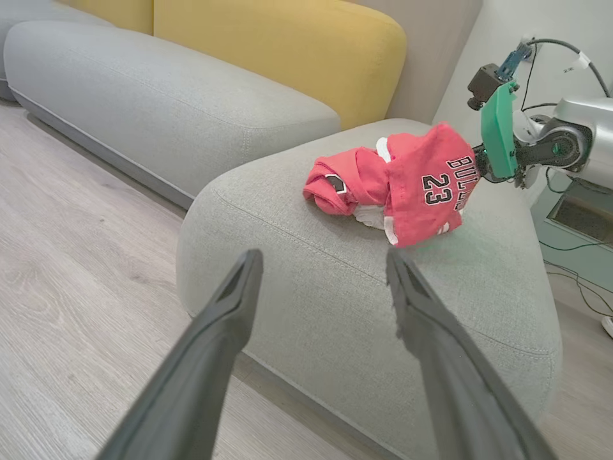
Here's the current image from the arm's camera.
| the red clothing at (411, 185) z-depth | 359 millimeters |
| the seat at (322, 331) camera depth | 404 millimeters |
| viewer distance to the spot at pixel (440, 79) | 1210 millimeters |
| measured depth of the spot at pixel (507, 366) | 331 millimeters |
